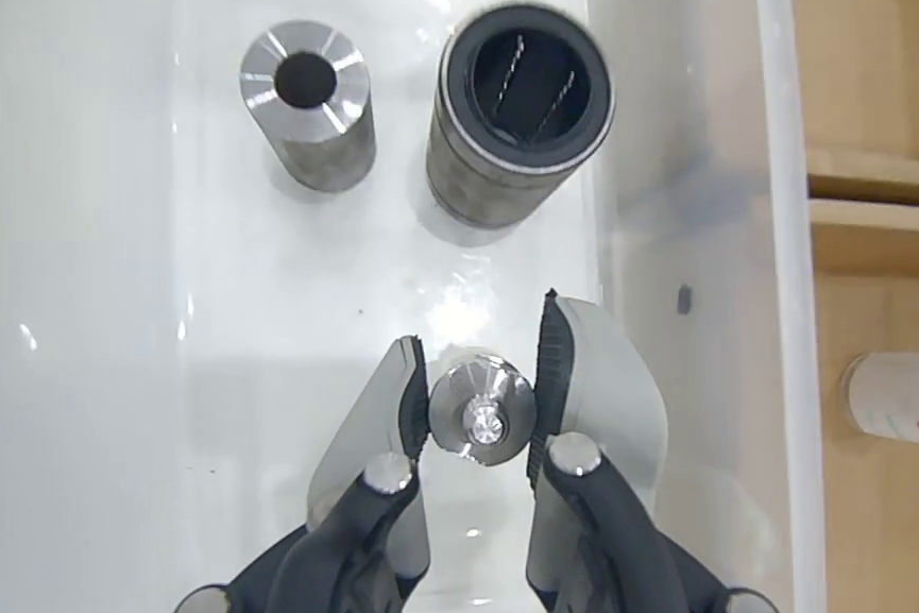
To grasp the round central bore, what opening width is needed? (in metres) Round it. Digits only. 0.02
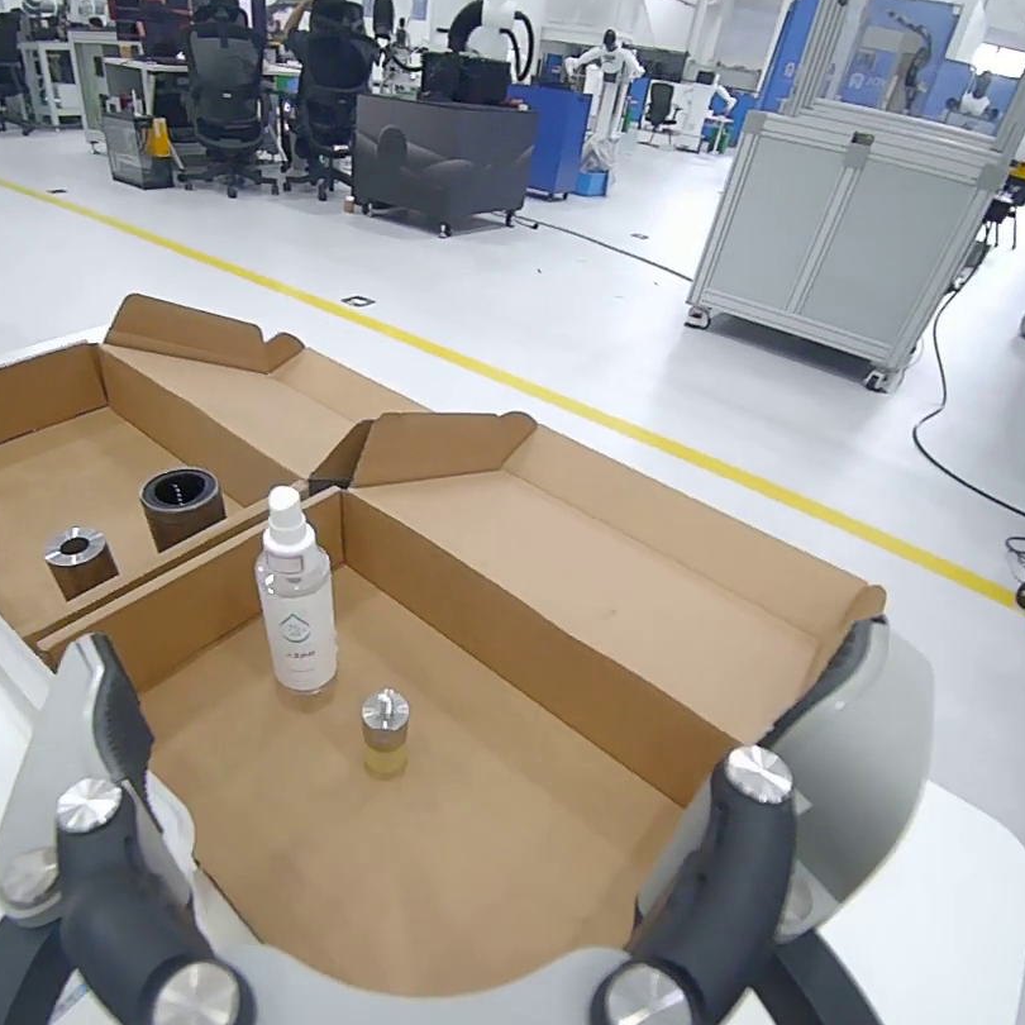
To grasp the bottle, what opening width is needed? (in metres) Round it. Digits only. 0.04
